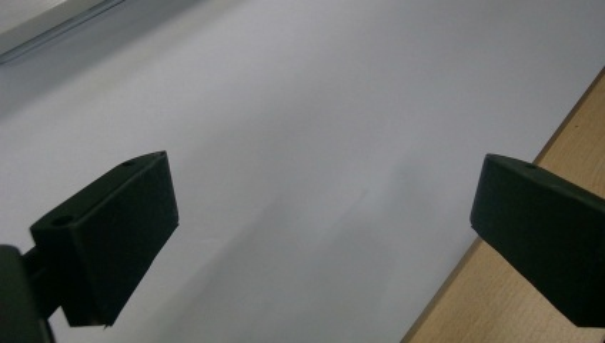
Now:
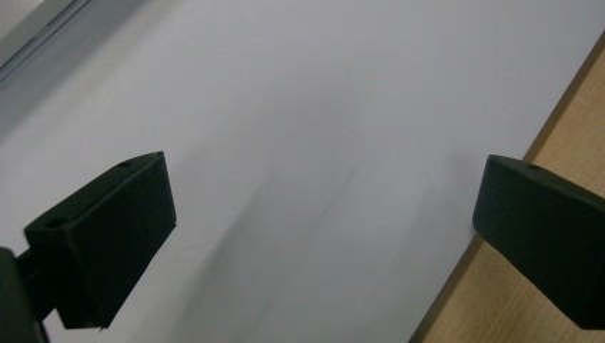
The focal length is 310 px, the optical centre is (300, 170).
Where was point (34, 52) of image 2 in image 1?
[69, 30]
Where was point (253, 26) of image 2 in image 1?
[287, 53]
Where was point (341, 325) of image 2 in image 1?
[342, 321]
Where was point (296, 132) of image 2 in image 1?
[316, 150]
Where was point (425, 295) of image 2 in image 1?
[415, 304]
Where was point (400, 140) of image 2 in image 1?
[404, 173]
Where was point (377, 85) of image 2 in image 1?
[389, 124]
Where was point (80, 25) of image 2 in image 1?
[120, 16]
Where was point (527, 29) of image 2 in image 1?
[510, 104]
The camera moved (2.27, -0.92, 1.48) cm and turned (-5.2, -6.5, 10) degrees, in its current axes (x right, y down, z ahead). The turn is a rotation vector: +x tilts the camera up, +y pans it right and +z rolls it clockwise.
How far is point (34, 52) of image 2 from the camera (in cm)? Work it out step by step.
In image 1: (69, 30)
Lens distortion: small
Corrected for the turn = (69, 30) rotated by (5.2, 6.5, -10) degrees = (90, 46)
Disparity in x = 90 - 34 = 56 px
Pixels from centre = 90 - 300 = -210 px
Depth = (focal length · move right - pixels from centre · move ahead) / disparity = (310 · 2.27 - (-210) · 1.48) / 56 = (703.7 - (-310.8)) / 56 = 1014.5 / 56 = 18.1 cm
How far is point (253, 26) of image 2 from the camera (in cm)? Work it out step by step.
In image 1: (287, 53)
Lens distortion: small
Corrected for the turn = (287, 53) rotated by (5.2, 6.5, -10) degrees = (299, 21)
Disparity in x = 299 - 253 = 46 px
Pixels from centre = 299 - 300 = -1 px
Depth = (focal length · move right - pixels from centre · move ahead) / disparity = (310 · 2.27 - (-1) · 1.48) / 46 = (703.7 - (-1.48)) / 46 = 705.18 / 46 = 15.3 cm
